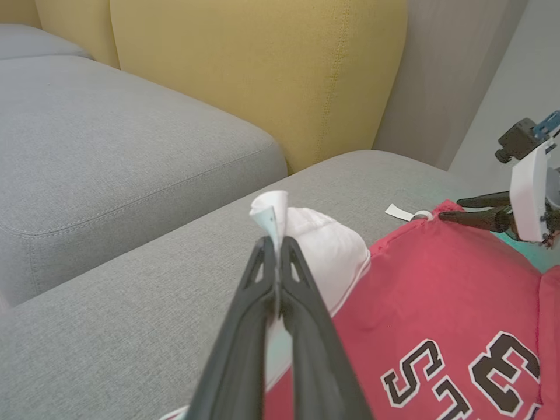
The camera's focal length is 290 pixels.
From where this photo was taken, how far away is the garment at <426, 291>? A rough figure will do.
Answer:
Somewhere near 10 in.
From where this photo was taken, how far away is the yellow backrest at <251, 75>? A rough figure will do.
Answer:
Somewhere near 28 in.
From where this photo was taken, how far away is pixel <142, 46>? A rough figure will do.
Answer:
Somewhere near 41 in.
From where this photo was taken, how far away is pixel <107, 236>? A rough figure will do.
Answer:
Somewhere near 16 in.
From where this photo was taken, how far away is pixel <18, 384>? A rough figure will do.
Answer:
Somewhere near 7 in.
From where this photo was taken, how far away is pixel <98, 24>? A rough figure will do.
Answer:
Somewhere near 48 in.
